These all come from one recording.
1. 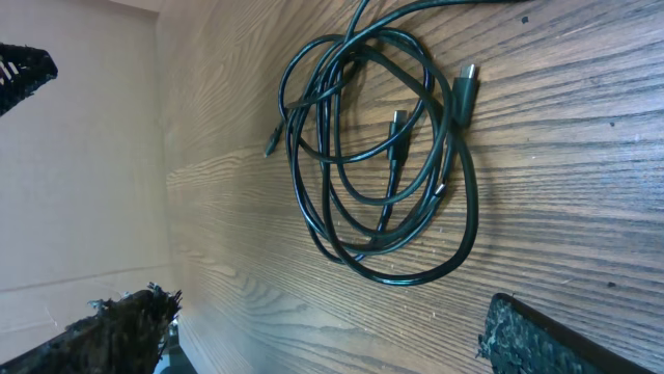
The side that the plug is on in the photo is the right.
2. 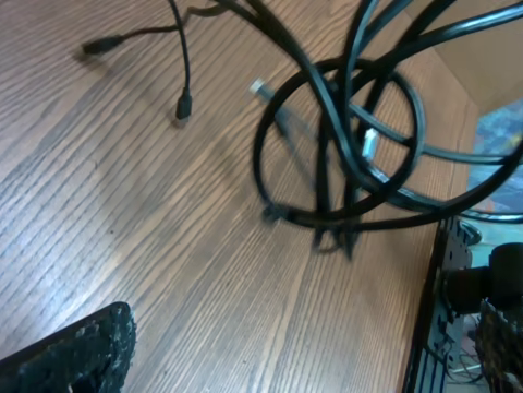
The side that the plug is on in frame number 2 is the left.
